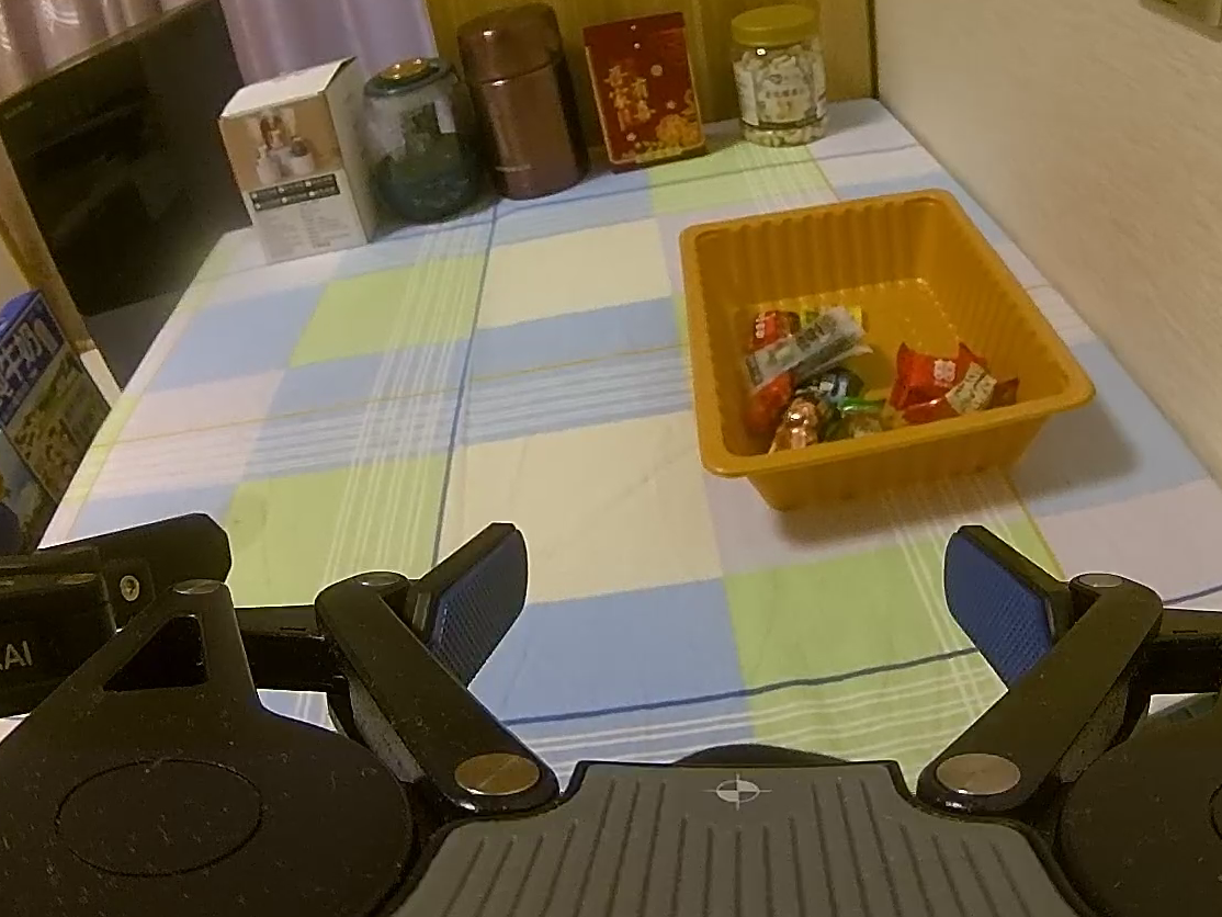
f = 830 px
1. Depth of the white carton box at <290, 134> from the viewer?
74.8 centimetres
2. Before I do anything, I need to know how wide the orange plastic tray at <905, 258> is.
21.7 centimetres
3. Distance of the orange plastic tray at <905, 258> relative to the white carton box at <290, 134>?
62.4 centimetres
